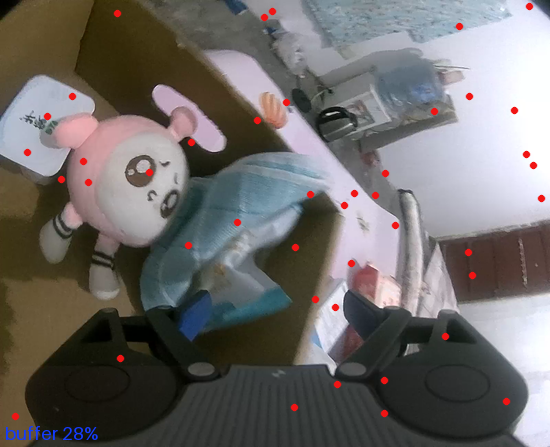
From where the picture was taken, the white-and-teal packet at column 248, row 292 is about 0.170 m away.
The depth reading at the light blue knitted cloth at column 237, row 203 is 0.152 m.
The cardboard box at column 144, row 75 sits 0.149 m from the camera.
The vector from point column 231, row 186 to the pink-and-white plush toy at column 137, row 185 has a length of 0.057 m.
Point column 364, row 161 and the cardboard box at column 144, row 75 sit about 1.822 m from each other.
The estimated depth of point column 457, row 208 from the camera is 2.055 m.
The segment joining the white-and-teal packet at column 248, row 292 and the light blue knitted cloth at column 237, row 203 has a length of 0.060 m.
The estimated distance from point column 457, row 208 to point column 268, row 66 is 2.104 m.
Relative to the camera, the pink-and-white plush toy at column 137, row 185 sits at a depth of 0.125 m.
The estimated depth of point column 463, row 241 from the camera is 2.379 m.
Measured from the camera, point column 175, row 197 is 0.150 m away.
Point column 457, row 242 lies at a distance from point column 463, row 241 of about 0.085 m.
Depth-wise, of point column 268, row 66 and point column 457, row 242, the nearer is point column 268, row 66.
